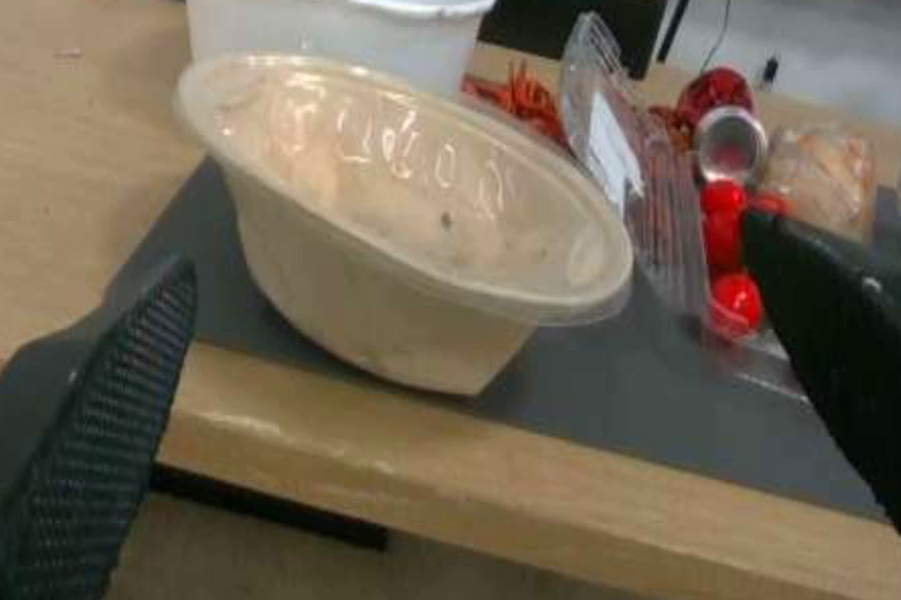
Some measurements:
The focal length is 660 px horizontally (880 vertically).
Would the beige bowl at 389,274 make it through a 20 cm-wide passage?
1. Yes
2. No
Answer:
1
